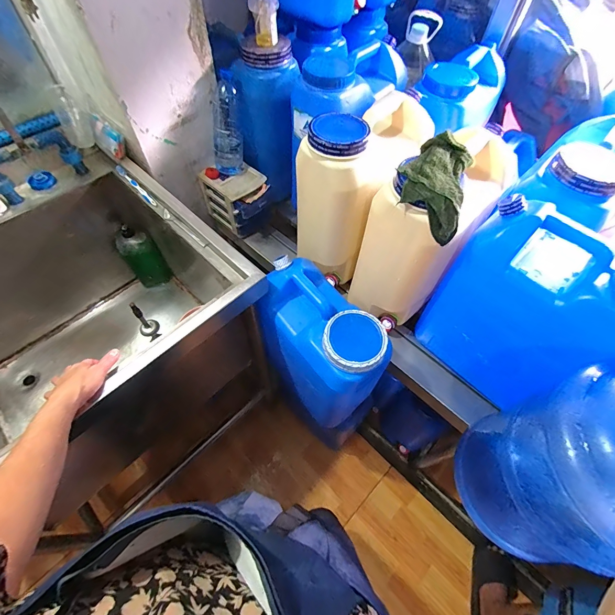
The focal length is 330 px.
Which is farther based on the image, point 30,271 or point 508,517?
point 30,271

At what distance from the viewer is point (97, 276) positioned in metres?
1.142

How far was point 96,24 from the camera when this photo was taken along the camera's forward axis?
0.640 metres

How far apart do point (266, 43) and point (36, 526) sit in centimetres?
106.4

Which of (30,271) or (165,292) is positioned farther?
(165,292)

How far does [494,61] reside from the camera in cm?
89.7

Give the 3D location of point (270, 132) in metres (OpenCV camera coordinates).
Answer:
(-0.110, -0.518, 0.981)

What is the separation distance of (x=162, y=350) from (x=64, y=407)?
158mm

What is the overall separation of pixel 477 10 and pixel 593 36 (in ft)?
1.208

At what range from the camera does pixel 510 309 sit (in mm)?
595

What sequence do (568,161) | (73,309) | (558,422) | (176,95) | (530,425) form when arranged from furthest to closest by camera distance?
(73,309)
(176,95)
(568,161)
(530,425)
(558,422)

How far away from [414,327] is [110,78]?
91.8 cm

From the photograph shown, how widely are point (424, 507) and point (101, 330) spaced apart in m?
1.345

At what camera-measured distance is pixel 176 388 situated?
2.939ft

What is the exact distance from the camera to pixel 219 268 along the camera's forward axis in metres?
0.725

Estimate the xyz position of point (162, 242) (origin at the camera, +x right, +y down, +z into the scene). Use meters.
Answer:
(-0.472, -0.210, 1.073)

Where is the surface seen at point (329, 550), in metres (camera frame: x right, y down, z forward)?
(0.030, 0.334, 0.455)

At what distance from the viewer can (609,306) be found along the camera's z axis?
0.502 m

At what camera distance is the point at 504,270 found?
0.561 metres

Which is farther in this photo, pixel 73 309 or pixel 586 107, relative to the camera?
pixel 73 309

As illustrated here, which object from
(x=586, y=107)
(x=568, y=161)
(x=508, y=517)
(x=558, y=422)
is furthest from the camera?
(x=586, y=107)

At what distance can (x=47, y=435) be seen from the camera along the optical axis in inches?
17.21

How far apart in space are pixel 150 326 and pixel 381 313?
0.684m
